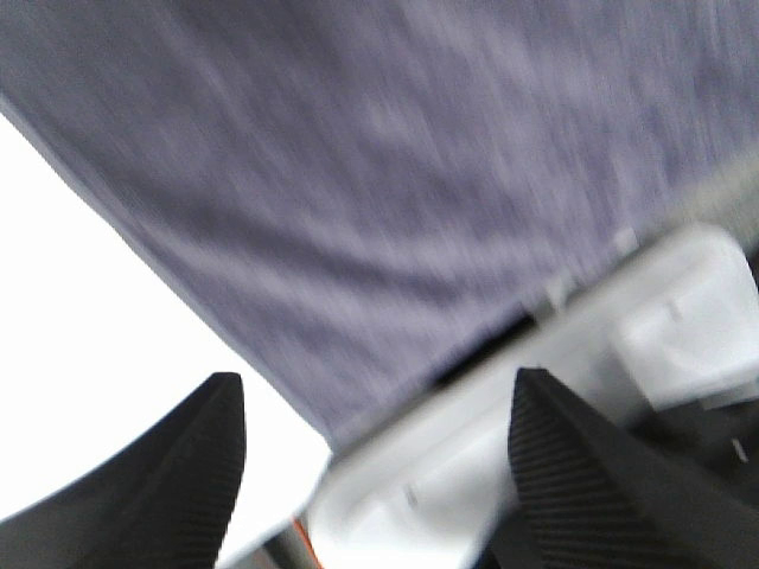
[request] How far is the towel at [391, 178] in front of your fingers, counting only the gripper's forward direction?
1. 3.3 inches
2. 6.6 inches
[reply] 2. 6.6 inches
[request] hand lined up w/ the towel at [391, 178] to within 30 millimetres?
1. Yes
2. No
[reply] 1. Yes
